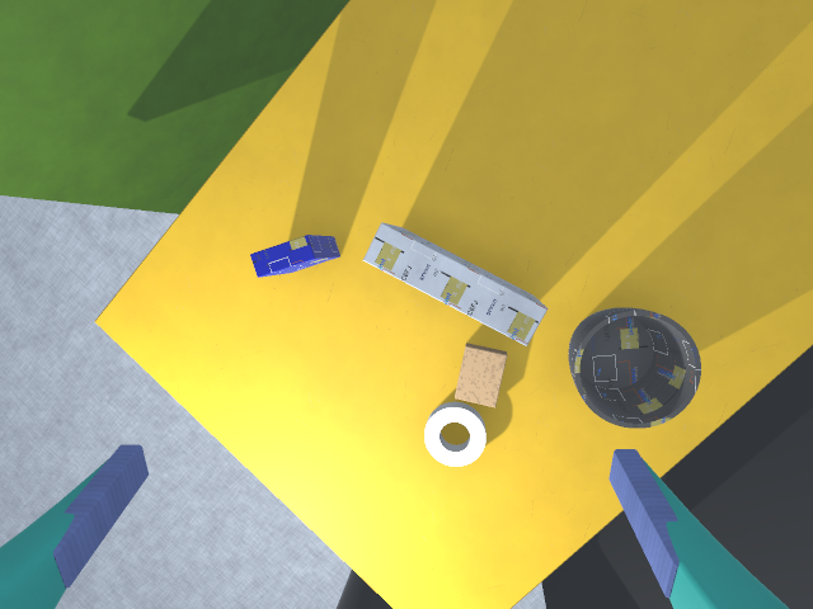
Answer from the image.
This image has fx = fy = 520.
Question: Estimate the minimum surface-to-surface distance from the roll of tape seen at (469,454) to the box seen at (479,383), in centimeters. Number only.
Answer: 0.8

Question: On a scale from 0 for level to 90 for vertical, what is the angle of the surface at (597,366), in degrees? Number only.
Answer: 0

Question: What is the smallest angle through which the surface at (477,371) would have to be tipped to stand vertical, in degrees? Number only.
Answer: 90

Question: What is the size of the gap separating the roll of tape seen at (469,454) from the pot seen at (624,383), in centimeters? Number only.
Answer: 10.3

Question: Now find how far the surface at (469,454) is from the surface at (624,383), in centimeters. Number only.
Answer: 17.3

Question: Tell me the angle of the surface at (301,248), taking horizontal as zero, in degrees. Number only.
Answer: 0

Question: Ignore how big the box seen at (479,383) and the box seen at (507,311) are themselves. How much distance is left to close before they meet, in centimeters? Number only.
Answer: 3.0

